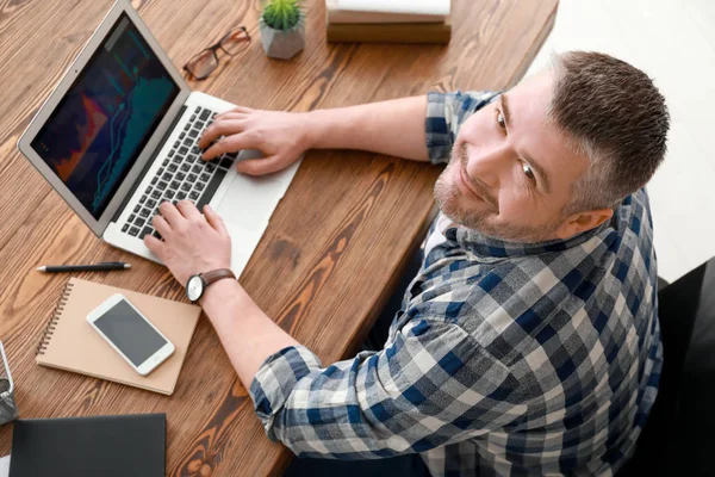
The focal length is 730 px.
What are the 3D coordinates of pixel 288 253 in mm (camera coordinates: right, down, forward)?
(-123, 27, 1304)

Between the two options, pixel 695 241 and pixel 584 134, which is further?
pixel 695 241

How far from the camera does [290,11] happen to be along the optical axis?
1.42m

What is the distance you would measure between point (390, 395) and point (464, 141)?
43cm

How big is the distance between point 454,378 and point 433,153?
1.70ft

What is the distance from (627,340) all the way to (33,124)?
961 millimetres

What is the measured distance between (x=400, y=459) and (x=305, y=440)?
0.32 meters

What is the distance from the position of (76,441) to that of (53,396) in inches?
3.5

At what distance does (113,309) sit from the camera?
1.22 metres

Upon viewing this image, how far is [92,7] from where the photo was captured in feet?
4.96

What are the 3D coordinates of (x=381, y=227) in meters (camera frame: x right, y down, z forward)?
(0.05, -0.02, 1.34)

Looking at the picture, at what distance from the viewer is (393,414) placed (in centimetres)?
106

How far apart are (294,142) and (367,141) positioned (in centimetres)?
14

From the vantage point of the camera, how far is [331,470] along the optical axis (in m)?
1.37

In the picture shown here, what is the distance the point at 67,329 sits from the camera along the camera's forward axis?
47.5 inches

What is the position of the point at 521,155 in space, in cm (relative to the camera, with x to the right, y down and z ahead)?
(24, -12, 107)

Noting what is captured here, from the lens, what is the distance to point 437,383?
3.42 ft

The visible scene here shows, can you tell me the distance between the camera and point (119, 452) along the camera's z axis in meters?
1.13

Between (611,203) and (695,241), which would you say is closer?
(611,203)

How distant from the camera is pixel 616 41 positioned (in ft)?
8.84

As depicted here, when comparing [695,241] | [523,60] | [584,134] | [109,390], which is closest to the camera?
[584,134]

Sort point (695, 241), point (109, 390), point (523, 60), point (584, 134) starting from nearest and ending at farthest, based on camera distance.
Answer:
point (584, 134) < point (109, 390) < point (523, 60) < point (695, 241)

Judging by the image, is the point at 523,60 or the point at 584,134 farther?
the point at 523,60
